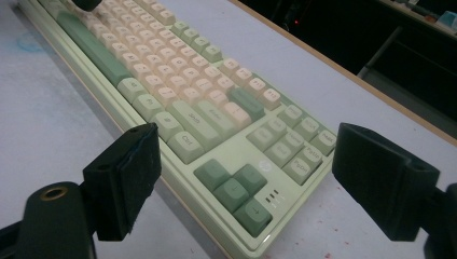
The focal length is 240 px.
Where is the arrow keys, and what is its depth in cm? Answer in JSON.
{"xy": [232, 189], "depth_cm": 15.1}
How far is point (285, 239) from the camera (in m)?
0.169
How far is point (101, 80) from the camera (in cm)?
19.5
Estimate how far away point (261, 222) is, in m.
0.140
